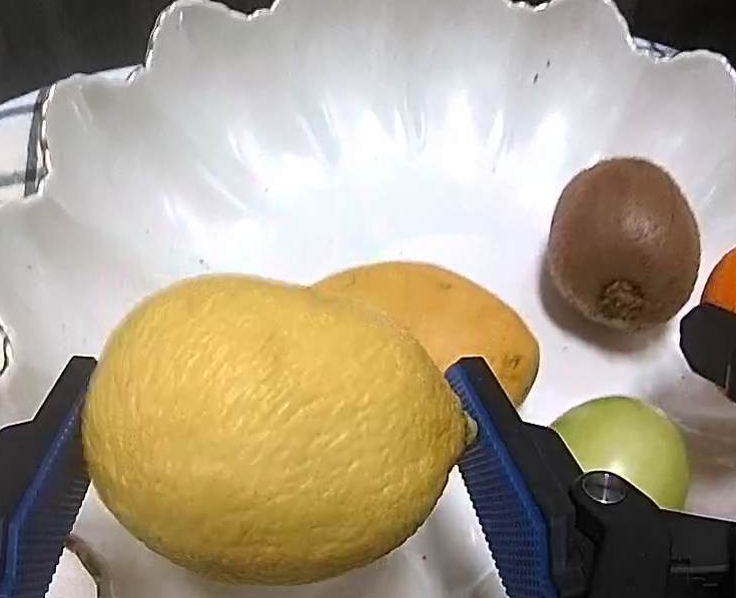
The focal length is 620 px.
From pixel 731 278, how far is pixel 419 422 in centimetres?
10.6

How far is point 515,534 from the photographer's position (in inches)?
3.27

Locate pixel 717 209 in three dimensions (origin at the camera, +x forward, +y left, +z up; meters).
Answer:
(0.220, -0.144, 0.030)

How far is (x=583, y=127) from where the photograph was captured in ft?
0.833

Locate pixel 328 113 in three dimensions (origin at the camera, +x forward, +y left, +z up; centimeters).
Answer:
(24.8, 1.6, 7.7)

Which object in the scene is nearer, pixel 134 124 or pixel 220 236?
pixel 134 124

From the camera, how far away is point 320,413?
82 millimetres

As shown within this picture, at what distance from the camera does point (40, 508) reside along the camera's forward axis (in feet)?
0.243

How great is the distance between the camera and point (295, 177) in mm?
243

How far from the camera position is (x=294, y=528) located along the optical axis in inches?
3.17

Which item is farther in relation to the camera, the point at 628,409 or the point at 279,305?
the point at 628,409

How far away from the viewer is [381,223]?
0.242 meters

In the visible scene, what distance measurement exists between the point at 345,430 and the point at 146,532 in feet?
0.112

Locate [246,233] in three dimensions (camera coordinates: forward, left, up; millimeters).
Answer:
(228, 46, 24)

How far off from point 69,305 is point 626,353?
0.189 meters

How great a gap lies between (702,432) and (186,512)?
0.181 meters

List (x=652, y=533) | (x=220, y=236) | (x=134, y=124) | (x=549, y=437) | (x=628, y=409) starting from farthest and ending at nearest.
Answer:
(x=220, y=236)
(x=134, y=124)
(x=628, y=409)
(x=549, y=437)
(x=652, y=533)

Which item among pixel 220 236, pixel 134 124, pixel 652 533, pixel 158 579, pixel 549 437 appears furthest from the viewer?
pixel 220 236

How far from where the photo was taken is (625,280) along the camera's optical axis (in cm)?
18.4

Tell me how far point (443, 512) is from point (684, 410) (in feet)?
0.312

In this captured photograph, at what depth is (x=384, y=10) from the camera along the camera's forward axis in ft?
0.800

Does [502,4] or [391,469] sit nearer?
[391,469]

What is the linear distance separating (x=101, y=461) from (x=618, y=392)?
17.5 cm
